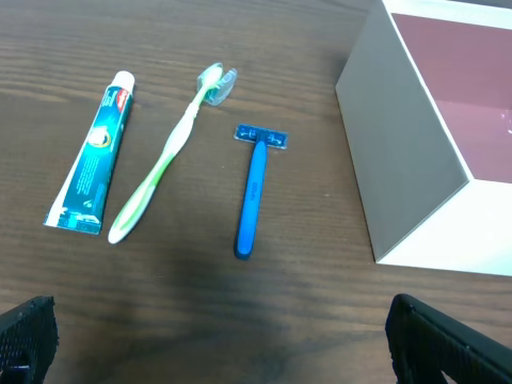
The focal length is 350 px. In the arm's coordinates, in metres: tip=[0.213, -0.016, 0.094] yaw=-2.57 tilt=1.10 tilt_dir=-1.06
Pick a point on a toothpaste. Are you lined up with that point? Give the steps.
Toothpaste: pixel (77, 211)
Spot straight below the gripper: (188, 379)
Offset right in the image ≈ -0.076 m
Offset up in the image ≈ 0.091 m
Image right, in the arm's axes = (cos(yaw), sin(yaw)) = (cos(-2.57), sin(-2.57)) = (-0.841, -0.541)
Image up, in the arm's axes = (-sin(yaw), cos(yaw)) = (0.541, -0.841)
Move = offset right · image right + offset up · image up = -0.076 · (-0.841, -0.541) + 0.091 · (0.541, -0.841) = (0.113, -0.035) m
Goal = tip + move = (0.213, -0.016) + (0.113, -0.035) = (0.326, -0.051) m
Length of the move = √(0.113² + (-0.035)²) = 0.118 m
Lined up (within 0.02 m)? 0.118 ≥ 0.02, so no
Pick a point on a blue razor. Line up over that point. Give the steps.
Blue razor: pixel (267, 138)
Spot straight below the gripper: (188, 379)
Offset right in the image ≈ 0.054 m
Offset up in the image ≈ 0.172 m
Image right, in the arm's axes = (cos(yaw), sin(yaw)) = (cos(-2.57), sin(-2.57)) = (-0.841, -0.541)
Image up, in the arm's axes = (-sin(yaw), cos(yaw)) = (0.541, -0.841)
Move = offset right · image right + offset up · image up = 0.054 · (-0.841, -0.541) + 0.172 · (0.541, -0.841) = (0.048, -0.174) m
Goal = tip + move = (0.213, -0.016) + (0.048, -0.174) = (0.261, -0.190) m
Length of the move = √(0.048² + (-0.174)²) = 0.180 m
Already lined up (within 0.02 m)? 0.180 ≥ 0.02, so no
